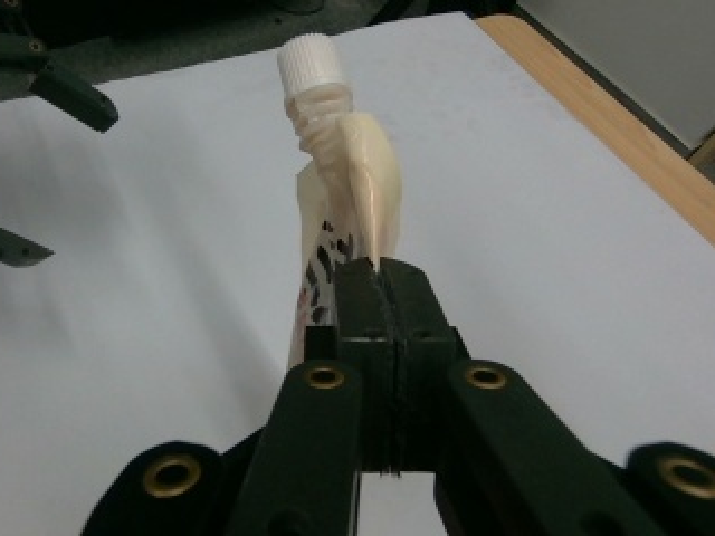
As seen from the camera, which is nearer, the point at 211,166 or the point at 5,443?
the point at 5,443

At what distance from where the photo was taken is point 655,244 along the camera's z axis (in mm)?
347

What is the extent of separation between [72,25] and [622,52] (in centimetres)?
144.9

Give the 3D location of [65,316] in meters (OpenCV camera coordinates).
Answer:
(-0.157, 0.026, 0.251)

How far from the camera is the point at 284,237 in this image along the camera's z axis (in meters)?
0.301

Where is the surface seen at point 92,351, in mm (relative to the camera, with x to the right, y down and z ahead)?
(-137, 43, 244)

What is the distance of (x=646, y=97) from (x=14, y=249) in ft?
5.081

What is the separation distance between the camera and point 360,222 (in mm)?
104

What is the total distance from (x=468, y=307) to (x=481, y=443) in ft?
0.790

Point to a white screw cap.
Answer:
(309, 63)

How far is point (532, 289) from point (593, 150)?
0.509 feet

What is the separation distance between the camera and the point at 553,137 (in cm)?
39.3

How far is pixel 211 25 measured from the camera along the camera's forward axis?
55.78 inches

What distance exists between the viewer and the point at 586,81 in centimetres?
47.7

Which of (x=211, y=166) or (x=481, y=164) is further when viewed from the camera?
(x=481, y=164)

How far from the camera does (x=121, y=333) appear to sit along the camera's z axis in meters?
0.251

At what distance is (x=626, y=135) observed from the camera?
0.440 meters

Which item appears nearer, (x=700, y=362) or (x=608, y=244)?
(x=700, y=362)
